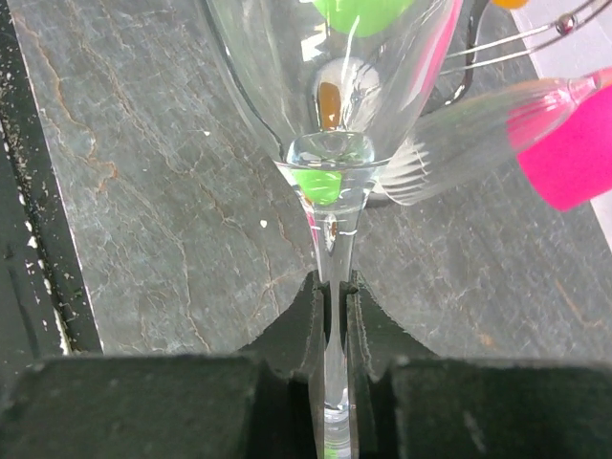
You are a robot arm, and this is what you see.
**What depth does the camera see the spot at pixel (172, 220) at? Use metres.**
0.356

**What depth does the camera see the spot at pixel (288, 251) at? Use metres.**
0.391

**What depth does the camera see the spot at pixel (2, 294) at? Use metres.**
0.296

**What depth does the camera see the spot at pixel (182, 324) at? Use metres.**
0.337

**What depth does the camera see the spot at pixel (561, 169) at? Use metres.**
0.261

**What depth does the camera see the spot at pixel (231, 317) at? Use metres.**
0.354

